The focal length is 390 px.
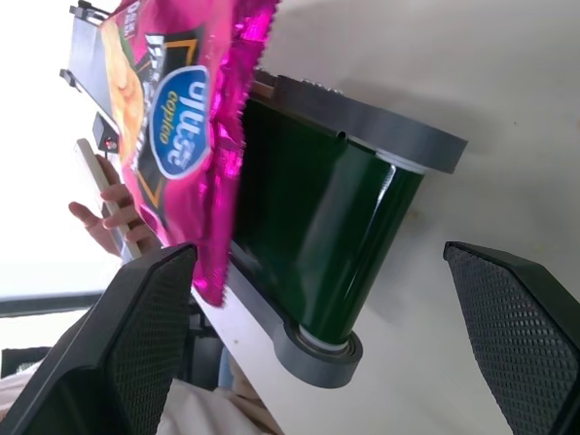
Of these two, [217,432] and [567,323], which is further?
[217,432]

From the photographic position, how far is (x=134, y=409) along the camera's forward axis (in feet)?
0.211

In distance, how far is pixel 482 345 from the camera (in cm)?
8.6

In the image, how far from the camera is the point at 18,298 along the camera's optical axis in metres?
1.025

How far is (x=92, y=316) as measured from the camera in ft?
0.211

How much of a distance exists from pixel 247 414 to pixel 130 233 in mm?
368

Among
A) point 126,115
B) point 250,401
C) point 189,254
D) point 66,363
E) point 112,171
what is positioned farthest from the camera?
point 250,401

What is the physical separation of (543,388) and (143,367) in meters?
0.071

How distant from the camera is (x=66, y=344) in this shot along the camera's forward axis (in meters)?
0.060

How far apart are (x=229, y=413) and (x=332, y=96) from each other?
1.958 ft

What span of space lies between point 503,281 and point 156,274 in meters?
0.070

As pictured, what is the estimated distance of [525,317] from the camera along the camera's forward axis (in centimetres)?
7.1

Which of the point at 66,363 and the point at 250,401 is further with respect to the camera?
the point at 250,401

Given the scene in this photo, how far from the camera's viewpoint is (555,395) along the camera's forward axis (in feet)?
0.207

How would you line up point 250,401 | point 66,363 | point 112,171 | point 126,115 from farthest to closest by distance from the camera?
point 250,401, point 112,171, point 126,115, point 66,363

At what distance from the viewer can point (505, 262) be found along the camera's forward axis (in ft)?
0.260

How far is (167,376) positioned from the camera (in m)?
0.079

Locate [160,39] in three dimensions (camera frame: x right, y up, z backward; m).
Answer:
(-0.052, 0.071, -0.149)

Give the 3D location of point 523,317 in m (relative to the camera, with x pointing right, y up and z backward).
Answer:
(0.044, -0.019, -0.071)

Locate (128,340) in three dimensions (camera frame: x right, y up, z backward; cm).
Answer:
(-2.7, -2.1, -6.3)

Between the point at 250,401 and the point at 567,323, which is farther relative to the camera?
the point at 250,401

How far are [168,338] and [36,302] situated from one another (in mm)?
1230
